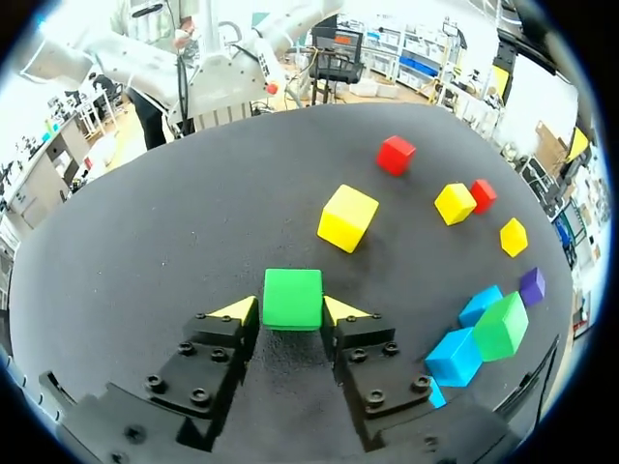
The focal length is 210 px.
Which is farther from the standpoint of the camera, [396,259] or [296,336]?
[396,259]

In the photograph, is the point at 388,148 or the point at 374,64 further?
the point at 374,64

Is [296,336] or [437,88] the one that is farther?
[437,88]

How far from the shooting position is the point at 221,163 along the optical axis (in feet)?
0.65

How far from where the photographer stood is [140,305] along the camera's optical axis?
0.11 metres

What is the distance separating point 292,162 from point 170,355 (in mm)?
199

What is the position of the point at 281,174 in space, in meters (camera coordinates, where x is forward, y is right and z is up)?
(0.189, -0.014, 0.048)

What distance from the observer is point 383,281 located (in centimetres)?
13.2

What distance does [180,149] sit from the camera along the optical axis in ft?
0.71

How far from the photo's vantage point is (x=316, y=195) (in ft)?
0.58

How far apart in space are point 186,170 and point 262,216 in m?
0.11

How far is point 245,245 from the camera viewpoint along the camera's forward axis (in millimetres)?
146

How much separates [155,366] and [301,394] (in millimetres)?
98

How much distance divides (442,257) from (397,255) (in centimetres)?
4.8

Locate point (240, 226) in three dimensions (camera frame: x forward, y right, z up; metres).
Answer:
(0.155, -0.043, -0.001)

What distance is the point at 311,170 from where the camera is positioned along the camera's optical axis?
0.19m

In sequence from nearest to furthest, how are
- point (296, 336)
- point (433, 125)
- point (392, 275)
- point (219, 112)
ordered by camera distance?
point (296, 336) → point (392, 275) → point (433, 125) → point (219, 112)

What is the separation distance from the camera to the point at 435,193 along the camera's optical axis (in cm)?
18.8

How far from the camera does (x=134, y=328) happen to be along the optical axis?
10.0 cm

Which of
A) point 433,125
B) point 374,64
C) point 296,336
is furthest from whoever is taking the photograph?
point 374,64

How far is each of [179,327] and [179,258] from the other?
0.172 ft

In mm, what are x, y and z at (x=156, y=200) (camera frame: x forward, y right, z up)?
(168, -139, 25)

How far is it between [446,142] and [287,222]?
328mm
